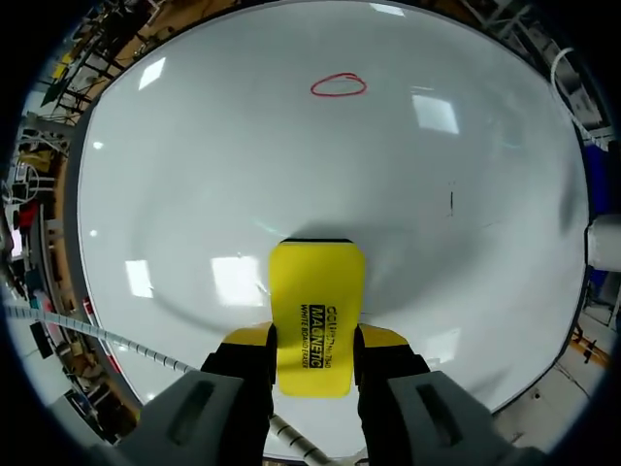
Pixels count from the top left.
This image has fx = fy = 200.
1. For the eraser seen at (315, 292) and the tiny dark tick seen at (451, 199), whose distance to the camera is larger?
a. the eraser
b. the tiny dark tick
b
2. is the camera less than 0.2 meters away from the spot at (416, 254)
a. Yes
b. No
a
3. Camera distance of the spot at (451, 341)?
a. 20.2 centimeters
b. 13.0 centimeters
b
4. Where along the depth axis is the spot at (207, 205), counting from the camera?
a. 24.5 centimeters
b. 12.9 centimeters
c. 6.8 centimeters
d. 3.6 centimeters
b
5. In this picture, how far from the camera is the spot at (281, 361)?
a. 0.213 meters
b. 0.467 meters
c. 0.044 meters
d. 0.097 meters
d
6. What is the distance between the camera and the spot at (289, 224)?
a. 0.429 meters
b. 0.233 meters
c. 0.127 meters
c
